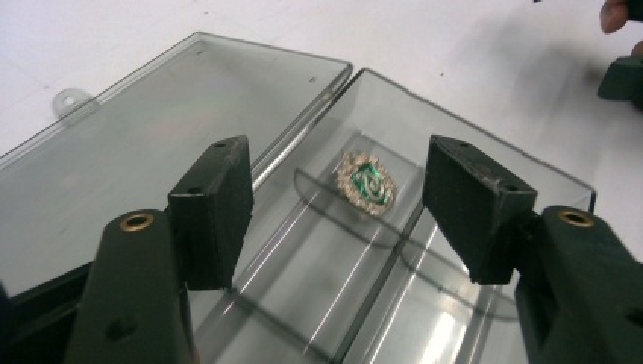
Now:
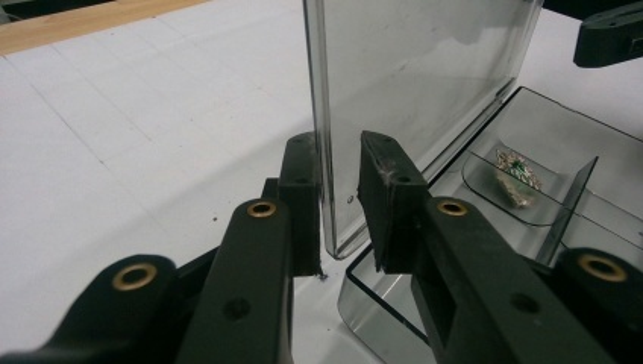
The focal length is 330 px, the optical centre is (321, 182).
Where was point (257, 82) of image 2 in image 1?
[40, 77]
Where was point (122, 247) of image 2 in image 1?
out of view
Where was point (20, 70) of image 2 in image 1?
out of view
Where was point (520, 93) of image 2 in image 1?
[363, 78]
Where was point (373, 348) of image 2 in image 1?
out of view
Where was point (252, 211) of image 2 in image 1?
on the gripper
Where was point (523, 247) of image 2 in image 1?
[362, 278]
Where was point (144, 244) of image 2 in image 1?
out of view
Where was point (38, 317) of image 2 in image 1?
out of view
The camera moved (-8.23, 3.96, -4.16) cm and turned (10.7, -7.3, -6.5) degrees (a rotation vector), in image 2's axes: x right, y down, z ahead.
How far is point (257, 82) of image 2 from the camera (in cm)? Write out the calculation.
Same point in image 1: (40, 77)
Lens distortion: small
Without the rotation = (40, 77) rotated by (-10.7, 7.3, 6.5) degrees = (124, 123)
Disparity in x = 124 − 257 = -133 px
Pixels from centre = 124 − 321 = -197 px
Depth = (focal length × move right − pixels from centre × move ahead) / disparity = (330 × (-8.23) − (-197) × (-4.16)) / (-133) = (-2715.9 − 819.52) / (-133) = -3535.42 / (-133) = 26.6 cm
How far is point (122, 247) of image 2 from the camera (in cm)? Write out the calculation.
Same point in image 1: out of view, so can't triangulate
Depth ≈ 16.1 cm
